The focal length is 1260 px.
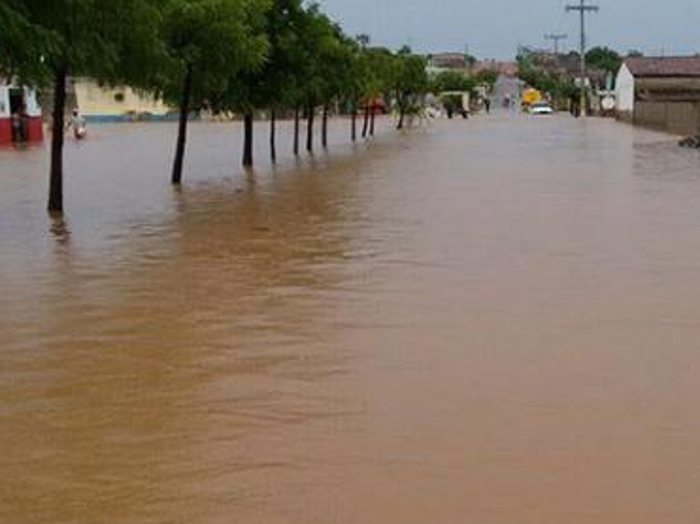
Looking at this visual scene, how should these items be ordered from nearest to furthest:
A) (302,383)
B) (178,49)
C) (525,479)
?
(525,479), (302,383), (178,49)

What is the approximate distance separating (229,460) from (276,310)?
4613mm

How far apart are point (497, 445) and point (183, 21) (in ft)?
61.5

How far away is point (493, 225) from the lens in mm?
18305

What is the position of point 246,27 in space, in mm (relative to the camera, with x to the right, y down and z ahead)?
(-2104, -4780, 25887)

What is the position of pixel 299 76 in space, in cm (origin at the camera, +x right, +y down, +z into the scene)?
(-126, -463, 3158)

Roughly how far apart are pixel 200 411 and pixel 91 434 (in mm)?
709

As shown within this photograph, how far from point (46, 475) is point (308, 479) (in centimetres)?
135

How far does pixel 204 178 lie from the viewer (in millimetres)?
31267

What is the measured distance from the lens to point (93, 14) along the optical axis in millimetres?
16533

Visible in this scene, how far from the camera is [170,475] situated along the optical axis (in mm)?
6426

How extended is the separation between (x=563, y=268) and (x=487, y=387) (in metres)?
5.59

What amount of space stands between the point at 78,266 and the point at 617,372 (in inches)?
306

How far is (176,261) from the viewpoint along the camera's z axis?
14.8 metres

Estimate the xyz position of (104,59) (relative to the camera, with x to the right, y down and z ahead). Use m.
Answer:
(-3.35, -2.78, 17.53)

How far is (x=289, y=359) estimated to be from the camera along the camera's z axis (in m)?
9.09

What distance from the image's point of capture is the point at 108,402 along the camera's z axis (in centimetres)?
795

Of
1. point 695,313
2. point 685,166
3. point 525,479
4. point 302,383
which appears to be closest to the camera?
point 525,479

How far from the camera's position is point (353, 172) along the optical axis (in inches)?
1272

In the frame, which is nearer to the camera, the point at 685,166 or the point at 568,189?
the point at 568,189

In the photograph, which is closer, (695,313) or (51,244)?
(695,313)

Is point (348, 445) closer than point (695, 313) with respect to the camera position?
Yes

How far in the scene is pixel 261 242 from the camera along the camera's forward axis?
54.5 ft
